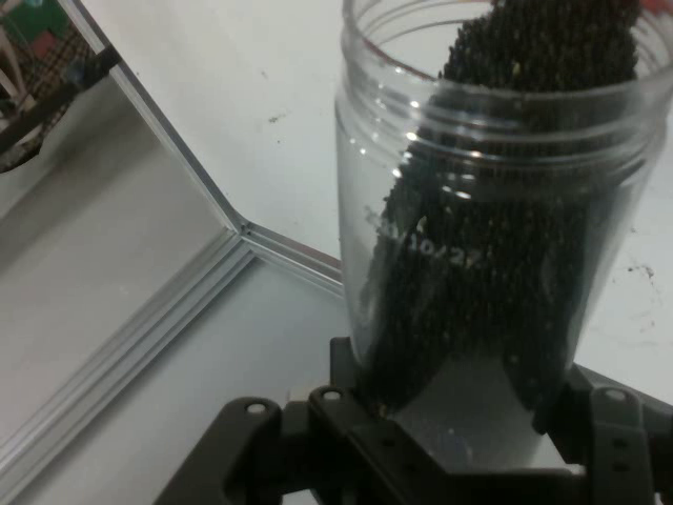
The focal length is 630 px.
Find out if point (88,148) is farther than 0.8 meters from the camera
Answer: Yes.
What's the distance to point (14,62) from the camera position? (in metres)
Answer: 1.78
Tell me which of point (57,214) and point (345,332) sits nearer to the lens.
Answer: point (345,332)
